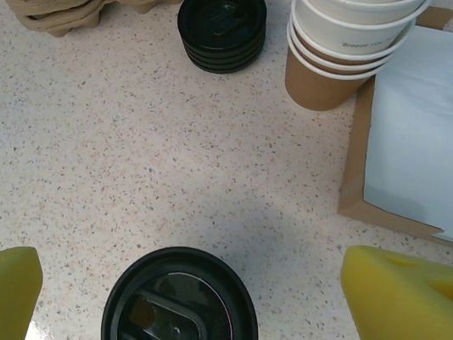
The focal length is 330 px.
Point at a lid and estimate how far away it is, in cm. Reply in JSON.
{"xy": [179, 293], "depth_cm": 18.3}
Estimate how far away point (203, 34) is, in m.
0.35
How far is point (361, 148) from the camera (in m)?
0.28
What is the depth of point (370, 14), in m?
0.20
